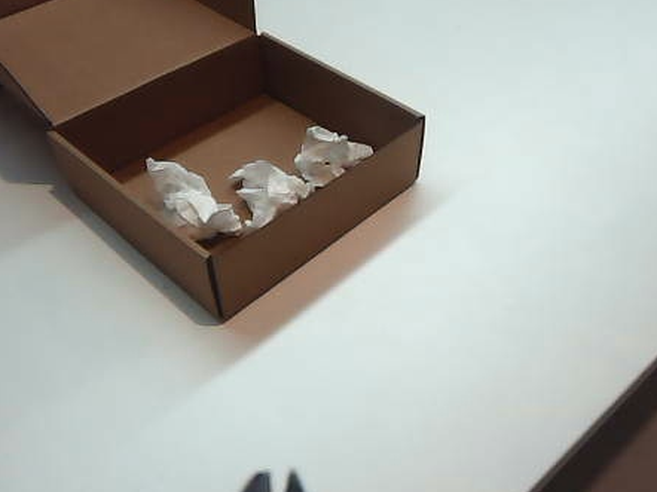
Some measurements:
Q: How far is it from pixel (8,192) over to pixel (379,85)?
1: 146.1cm
2: 89.3cm
3: 33.3cm
4: 54.6cm
A: 3
Q: What's the difference between how far pixel (379,85) is and how far pixel (296,226) is from the camera?
1: 18.6cm
2: 5.8cm
3: 10.4cm
4: 3.2cm
A: 1
Q: Find the distance between pixel (8,192) and the camera.
1: 53.5cm
2: 91.3cm
A: 1
